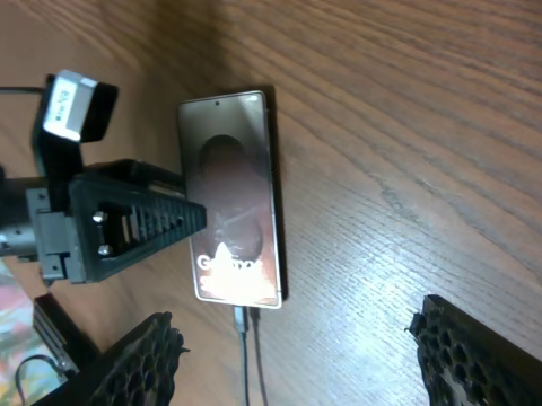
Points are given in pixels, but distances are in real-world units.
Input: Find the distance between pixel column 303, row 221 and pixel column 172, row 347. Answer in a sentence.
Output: It's about 17.7 centimetres.
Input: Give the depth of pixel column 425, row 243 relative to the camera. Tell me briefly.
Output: Somewhere near 21.1 centimetres.
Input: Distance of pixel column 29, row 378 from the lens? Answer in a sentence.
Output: The camera is 111.0 centimetres from pixel column 29, row 378.
